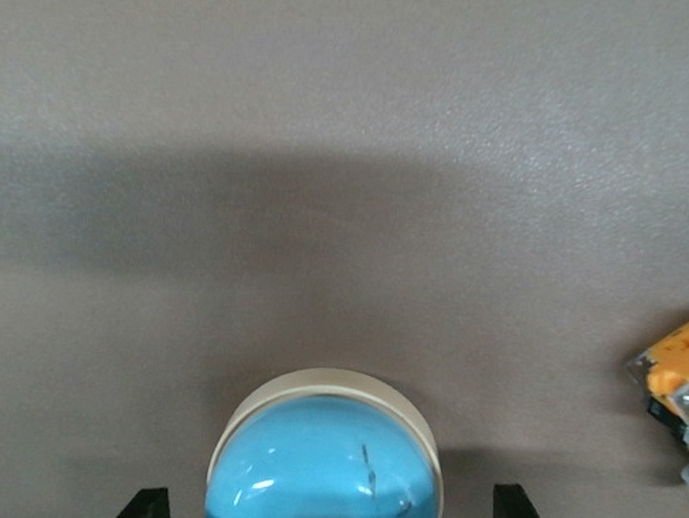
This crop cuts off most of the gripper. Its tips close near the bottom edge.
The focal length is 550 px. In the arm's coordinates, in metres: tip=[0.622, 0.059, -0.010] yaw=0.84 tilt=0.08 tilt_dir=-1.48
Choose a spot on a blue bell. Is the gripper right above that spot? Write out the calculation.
Blue bell: at (325, 500)
Where the gripper would land: (331, 495)
Gap right in the picture: about 0.003 m
Gap up in the picture: about 0.023 m
Picture right, in the arm's axes = (cos(yaw), sin(yaw)) = (cos(0.84), sin(0.84)) = (0.667, 0.745)
Picture up, in the arm's axes = (-sin(yaw), cos(yaw)) = (-0.745, 0.667)
Move = gap right * picture right + gap up * picture up = 0.003 * (0.667, 0.745) + 0.023 * (-0.745, 0.667) = (-0.015, 0.018) m
New position = tip + move = (0.622, 0.059) + (-0.015, 0.018) = (0.607, 0.077) m
Distance to move = sqrt((-0.015)^2 + 0.018^2) = 0.023 m
Lined up (within 0.02 m)? 0.023 >= 0.02, so no
